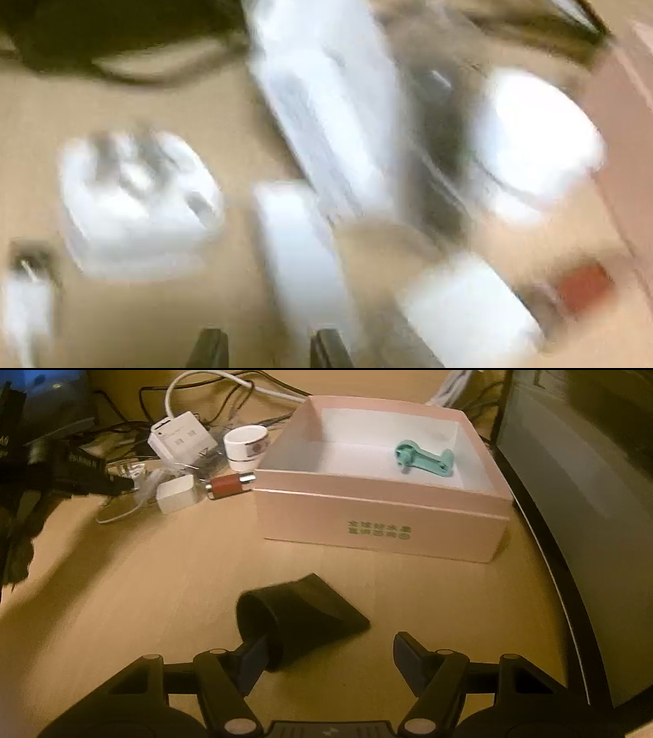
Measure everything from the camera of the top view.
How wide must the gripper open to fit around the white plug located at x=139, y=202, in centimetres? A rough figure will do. About 5 cm.
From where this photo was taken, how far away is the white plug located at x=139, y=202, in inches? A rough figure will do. About 7 in.
